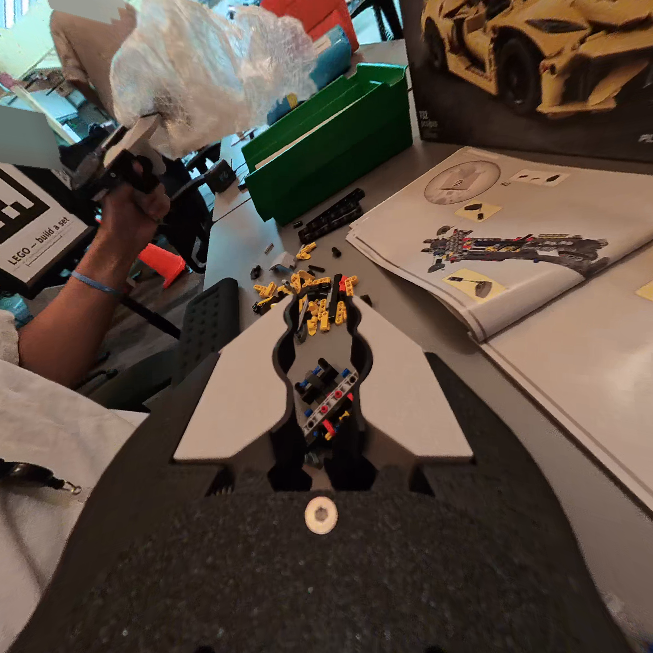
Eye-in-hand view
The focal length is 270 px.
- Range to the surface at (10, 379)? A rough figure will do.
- approx. 272 mm
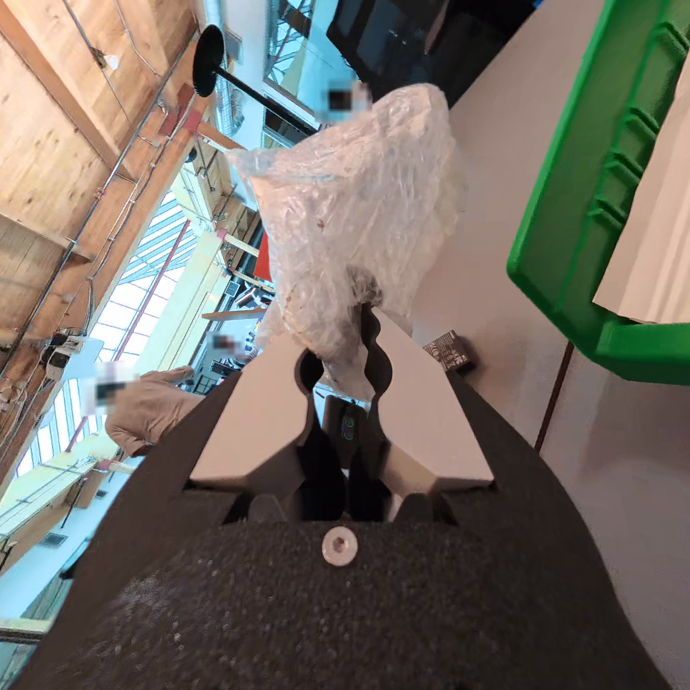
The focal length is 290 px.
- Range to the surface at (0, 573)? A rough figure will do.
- approx. 4228 mm
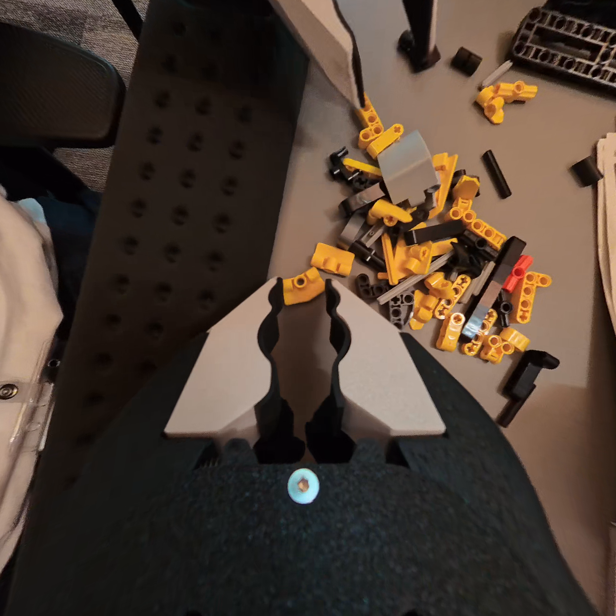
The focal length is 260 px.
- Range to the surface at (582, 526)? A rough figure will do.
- approx. 151 mm
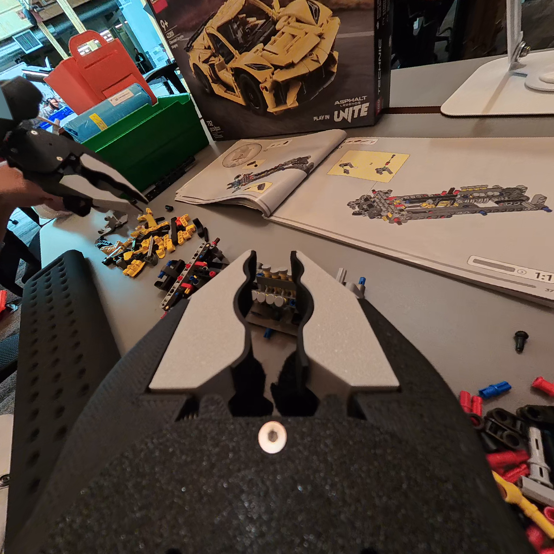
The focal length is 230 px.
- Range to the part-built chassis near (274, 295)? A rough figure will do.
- approx. 184 mm
